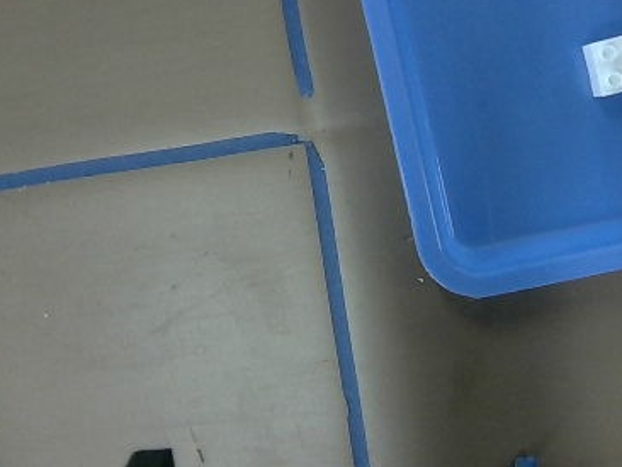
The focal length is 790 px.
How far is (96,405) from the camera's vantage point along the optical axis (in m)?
0.526

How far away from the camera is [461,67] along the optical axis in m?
0.472

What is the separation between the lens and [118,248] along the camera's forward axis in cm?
50.9

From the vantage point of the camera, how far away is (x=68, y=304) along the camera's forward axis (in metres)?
0.518

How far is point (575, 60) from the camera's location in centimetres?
46.6

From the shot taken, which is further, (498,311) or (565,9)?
(498,311)

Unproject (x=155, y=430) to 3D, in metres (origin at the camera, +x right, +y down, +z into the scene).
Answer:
(-0.099, 0.126, 0.525)

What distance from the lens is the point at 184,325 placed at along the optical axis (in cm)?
51.3

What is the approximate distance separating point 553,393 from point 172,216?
0.265 metres

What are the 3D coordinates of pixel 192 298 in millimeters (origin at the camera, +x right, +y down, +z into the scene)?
(-74, 40, 510)

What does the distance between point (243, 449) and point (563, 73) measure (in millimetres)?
312

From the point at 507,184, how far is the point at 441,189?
0.136 feet

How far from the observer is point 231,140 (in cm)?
49.3

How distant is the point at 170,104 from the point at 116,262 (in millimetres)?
106

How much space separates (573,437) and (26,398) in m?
0.351

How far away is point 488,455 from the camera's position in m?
0.509

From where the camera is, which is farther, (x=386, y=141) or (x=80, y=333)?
(x=80, y=333)

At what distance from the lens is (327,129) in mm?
486

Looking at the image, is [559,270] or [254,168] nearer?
[559,270]

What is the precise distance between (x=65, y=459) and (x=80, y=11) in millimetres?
287

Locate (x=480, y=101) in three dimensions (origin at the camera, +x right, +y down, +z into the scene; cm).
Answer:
(10.4, -8.1, 47.5)
